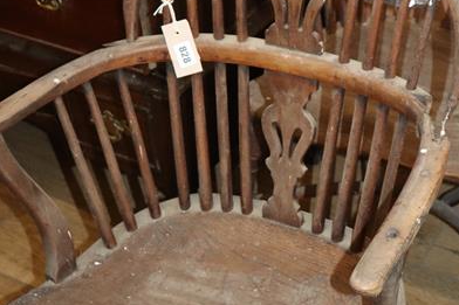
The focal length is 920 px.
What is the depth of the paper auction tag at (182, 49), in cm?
135.4
